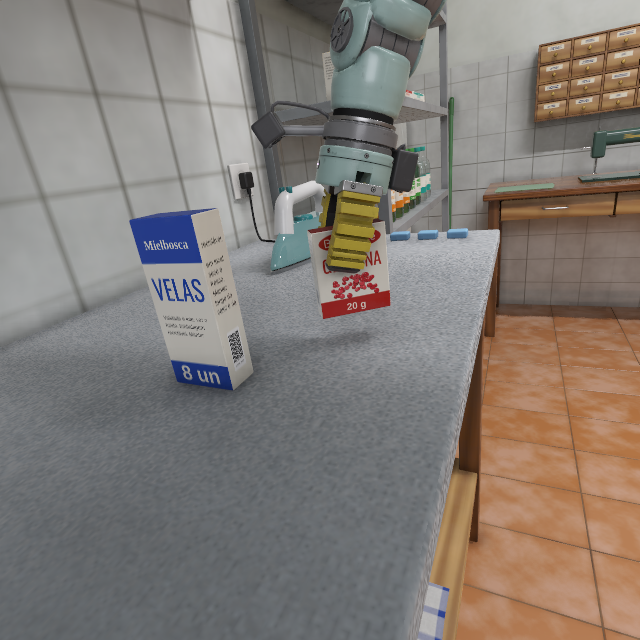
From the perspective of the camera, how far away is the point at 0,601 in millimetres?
205

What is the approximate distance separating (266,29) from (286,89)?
0.518 ft

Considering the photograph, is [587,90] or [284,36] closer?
[284,36]

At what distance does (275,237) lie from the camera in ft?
3.98

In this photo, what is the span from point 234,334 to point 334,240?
0.12 m

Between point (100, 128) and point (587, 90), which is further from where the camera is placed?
point (587, 90)

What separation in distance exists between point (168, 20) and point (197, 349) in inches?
31.38

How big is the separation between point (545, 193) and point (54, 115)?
1.94m

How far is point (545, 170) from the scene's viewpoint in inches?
90.65

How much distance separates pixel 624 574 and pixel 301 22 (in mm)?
1817

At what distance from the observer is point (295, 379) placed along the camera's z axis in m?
0.38

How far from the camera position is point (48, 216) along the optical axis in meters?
0.62

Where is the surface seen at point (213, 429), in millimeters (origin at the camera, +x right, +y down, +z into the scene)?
(-85, 87, 319)

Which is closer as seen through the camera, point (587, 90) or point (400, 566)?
point (400, 566)

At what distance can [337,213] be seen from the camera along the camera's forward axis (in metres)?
0.36

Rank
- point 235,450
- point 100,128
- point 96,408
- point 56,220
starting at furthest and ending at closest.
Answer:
point 100,128 → point 56,220 → point 96,408 → point 235,450

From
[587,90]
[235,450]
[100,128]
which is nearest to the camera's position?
[235,450]

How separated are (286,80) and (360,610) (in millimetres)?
1360

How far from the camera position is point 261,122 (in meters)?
0.36

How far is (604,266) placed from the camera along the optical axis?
7.759 ft

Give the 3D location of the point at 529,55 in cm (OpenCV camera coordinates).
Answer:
(111.1, -140.3, 213.5)

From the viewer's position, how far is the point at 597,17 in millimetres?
1977

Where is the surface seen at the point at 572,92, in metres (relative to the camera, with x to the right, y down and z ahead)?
(1.261, -1.136, 2.010)
